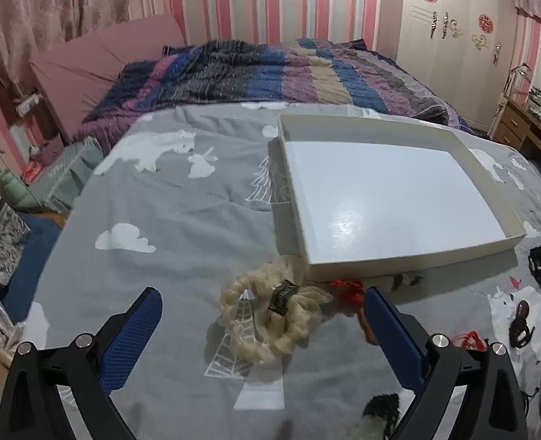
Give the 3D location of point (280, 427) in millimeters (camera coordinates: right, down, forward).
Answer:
(9, 144, 125)

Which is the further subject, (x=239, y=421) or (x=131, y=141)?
(x=131, y=141)

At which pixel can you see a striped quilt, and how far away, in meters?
(281, 74), 1.207 meters

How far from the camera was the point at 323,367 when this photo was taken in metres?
0.156

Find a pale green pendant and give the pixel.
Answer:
(369, 425)

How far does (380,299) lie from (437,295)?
0.500 ft

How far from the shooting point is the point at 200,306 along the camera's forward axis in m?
0.184

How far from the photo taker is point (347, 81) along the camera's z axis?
3.871 feet

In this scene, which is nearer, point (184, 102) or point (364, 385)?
point (364, 385)

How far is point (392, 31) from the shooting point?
166.7cm

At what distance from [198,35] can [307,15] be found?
125.0 centimetres

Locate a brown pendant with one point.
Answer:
(521, 326)

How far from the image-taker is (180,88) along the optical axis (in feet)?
3.587

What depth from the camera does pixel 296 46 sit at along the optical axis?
190.6 centimetres

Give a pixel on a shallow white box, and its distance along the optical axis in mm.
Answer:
(389,194), 273 mm

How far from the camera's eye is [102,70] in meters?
1.099

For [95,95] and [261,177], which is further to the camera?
[95,95]

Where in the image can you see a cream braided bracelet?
(273, 318)

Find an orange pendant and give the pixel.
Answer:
(368, 330)

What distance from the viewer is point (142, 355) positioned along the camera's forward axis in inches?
6.00

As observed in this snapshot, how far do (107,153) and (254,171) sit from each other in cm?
112.2

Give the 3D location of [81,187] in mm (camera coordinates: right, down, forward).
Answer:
(-883, -156, 896)

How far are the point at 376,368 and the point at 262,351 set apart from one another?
9.1 centimetres
